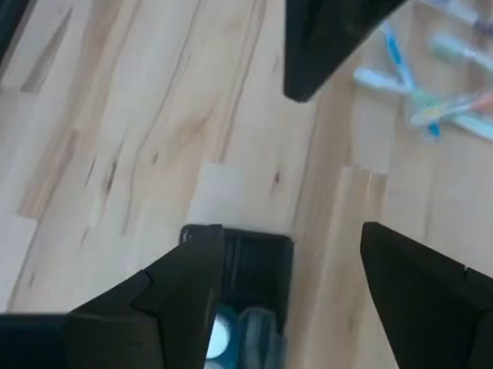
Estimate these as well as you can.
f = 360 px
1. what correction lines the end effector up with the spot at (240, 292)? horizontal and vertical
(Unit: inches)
1.0 left, then 4.0 down
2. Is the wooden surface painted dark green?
No, it's light natural wood
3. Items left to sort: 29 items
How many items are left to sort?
29 items
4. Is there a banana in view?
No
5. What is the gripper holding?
Nothing that can be seen
